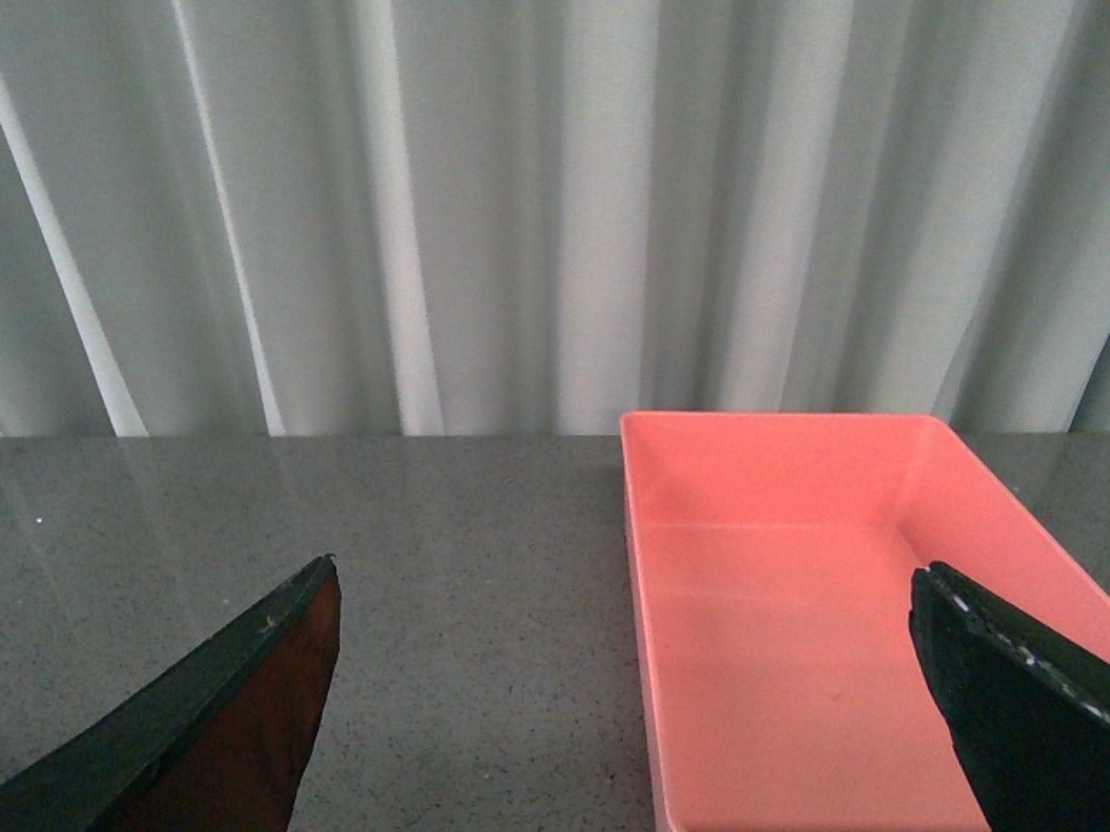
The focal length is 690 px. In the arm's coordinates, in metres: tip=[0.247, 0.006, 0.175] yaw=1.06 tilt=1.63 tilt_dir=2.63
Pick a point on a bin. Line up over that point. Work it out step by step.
Bin: pixel (798, 607)
Going straight down, the gripper lands: below the image
Offset right in the image ≈ 0.160 m
Offset up in the image ≈ 0.305 m
Image right, in the arm's axes = (cos(yaw), sin(yaw)) = (cos(1.06), sin(1.06)) = (0.489, 0.872)
Image up, in the arm's axes = (-sin(yaw), cos(yaw)) = (-0.872, 0.489)
Move = offset right × image right + offset up × image up = 0.160 × (0.489, 0.872) + 0.305 × (-0.872, 0.489) = (-0.188, 0.289) m
New position = tip + move = (0.247, 0.006) + (-0.188, 0.289) = (0.059, 0.295) m
Distance to move = √((-0.188)² + 0.289²) = 0.345 m
Lined up before moving (within 0.02 m)? 0.345 ≥ 0.02, so no
